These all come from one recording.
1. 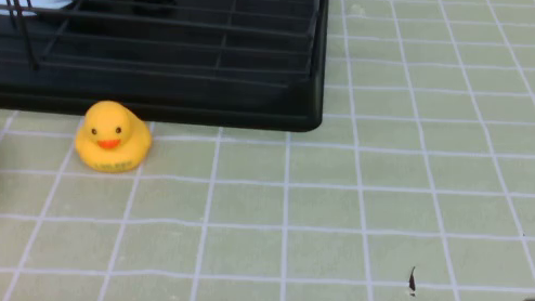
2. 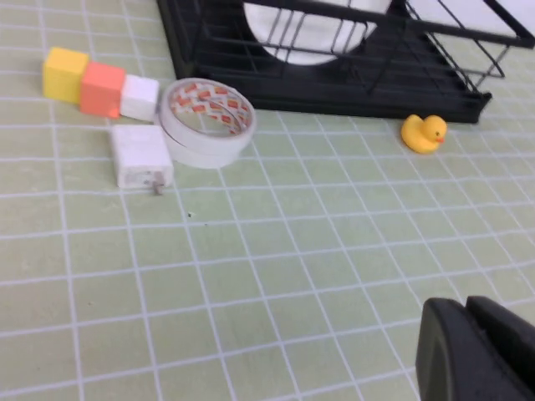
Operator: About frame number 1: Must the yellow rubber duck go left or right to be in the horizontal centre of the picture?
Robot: Right.
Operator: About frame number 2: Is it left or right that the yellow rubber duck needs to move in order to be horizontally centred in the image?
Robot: Left.
